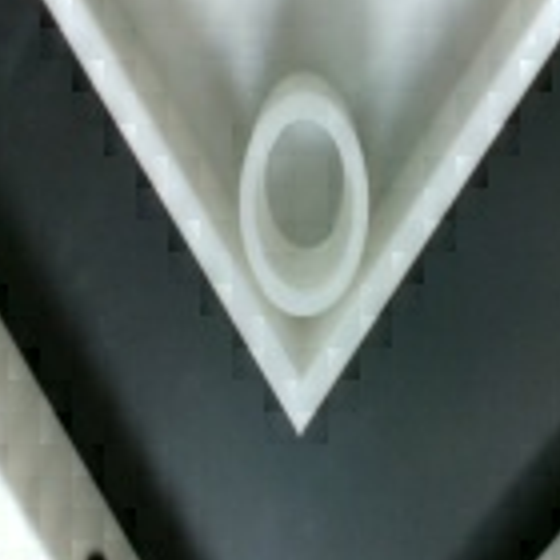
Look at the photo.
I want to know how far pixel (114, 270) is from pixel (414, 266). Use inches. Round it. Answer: approx 4 inches
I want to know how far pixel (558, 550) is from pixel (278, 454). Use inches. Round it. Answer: approx 4 inches
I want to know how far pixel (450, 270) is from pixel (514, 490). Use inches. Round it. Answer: approx 2 inches
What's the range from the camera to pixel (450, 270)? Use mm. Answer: That's 188 millimetres.
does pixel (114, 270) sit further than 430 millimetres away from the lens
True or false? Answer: False
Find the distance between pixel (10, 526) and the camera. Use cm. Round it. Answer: It's roughly 18 centimetres from the lens.
